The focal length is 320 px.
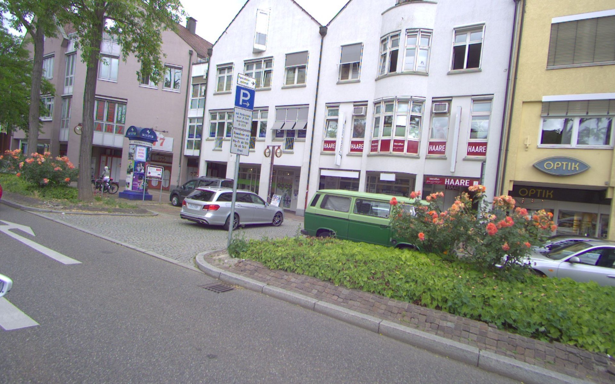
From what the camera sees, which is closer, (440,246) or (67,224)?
(440,246)

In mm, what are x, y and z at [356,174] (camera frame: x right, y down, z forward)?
(2750, -1468, 18438)

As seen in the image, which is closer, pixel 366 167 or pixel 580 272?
pixel 580 272

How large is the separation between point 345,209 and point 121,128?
25350 mm

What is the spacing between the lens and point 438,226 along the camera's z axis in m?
5.94

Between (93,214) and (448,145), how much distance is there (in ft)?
50.9

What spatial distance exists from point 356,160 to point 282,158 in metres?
5.27

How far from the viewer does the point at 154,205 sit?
1719 cm

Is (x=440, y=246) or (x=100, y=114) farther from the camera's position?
(x=100, y=114)

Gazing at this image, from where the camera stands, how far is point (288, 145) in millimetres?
22493

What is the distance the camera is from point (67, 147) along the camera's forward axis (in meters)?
31.7

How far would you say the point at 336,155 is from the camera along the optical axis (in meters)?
18.4

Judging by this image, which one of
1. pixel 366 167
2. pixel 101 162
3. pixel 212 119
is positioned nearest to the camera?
pixel 366 167

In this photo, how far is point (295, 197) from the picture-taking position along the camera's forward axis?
2342 cm

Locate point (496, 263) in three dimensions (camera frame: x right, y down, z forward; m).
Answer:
(2.84, 0.92, 4.80)

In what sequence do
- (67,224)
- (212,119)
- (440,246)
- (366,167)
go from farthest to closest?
(212,119), (366,167), (67,224), (440,246)

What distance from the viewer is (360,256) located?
18.7 feet

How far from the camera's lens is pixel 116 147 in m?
27.1

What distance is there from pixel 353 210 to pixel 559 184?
430 inches

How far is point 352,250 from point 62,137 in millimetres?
31674

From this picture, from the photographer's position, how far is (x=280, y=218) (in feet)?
47.3

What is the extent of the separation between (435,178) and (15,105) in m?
22.1

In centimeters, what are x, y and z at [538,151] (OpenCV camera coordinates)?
(1021, -209, 1407)
